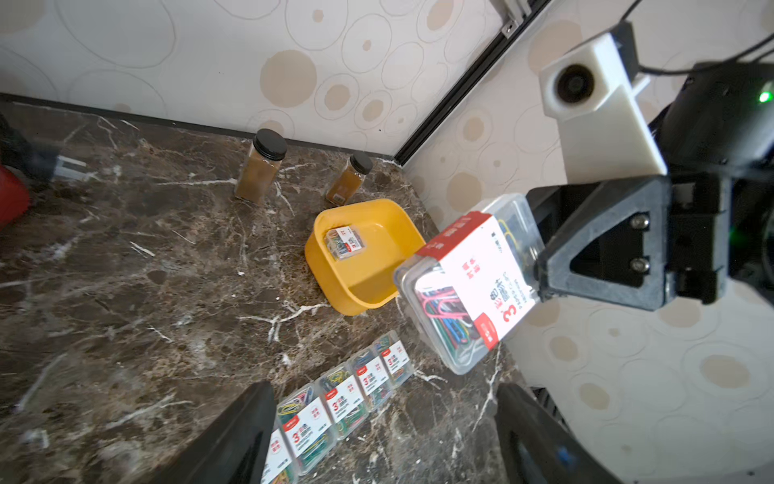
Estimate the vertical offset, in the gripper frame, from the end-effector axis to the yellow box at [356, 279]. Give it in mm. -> The gripper's vertical error to the yellow box at [356, 279], expressed in its own frame, is 184 millimetres down.
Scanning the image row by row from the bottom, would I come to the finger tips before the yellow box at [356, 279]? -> Yes.
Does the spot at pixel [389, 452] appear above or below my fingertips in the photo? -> The spot at pixel [389, 452] appears below the fingertips in the photo.
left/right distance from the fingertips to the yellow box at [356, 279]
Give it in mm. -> Measured sideways from the fingers, the position of the yellow box at [356, 279] is 48 millimetres left.
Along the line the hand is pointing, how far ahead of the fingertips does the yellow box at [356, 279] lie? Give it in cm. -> Projected onto the approach axis, the distance from the fingertips to the yellow box at [356, 279] comes to 34 centimetres.
